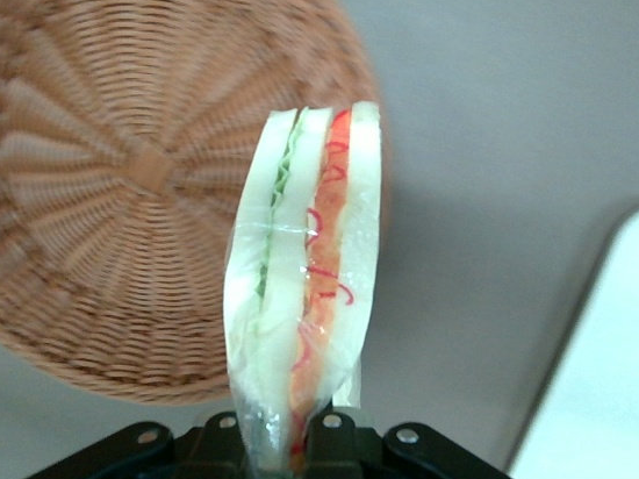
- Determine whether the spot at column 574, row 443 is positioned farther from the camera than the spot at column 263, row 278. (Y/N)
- Y
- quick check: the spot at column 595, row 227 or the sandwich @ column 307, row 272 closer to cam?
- the sandwich @ column 307, row 272
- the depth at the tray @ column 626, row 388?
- 31.4 cm
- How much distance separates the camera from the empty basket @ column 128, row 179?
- 29.8 cm
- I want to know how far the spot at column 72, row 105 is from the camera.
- 29.0 cm
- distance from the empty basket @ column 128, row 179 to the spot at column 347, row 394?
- 23.1 cm
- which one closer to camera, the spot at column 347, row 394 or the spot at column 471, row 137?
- the spot at column 347, row 394
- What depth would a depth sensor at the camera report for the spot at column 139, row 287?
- 31.9 cm
